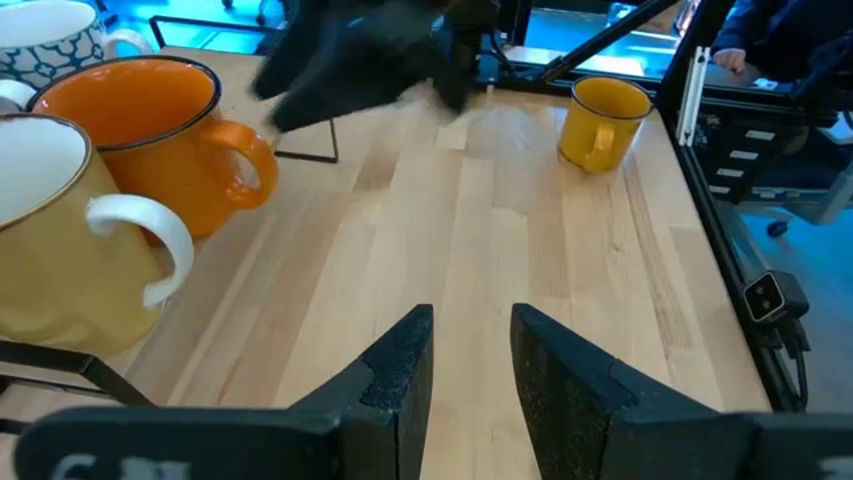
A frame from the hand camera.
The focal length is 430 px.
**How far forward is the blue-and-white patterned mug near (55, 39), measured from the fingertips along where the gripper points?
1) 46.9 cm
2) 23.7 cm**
2

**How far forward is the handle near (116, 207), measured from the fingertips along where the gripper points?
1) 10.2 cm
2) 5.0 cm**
1

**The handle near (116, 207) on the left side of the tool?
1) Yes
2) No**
1

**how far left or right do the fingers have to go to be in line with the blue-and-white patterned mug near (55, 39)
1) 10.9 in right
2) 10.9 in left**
2

